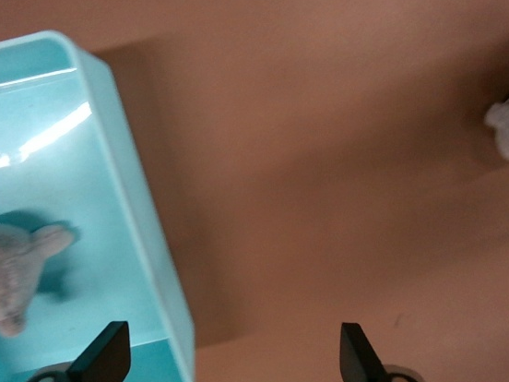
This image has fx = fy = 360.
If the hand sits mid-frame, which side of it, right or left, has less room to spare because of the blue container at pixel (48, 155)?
left
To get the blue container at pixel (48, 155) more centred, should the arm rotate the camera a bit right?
no
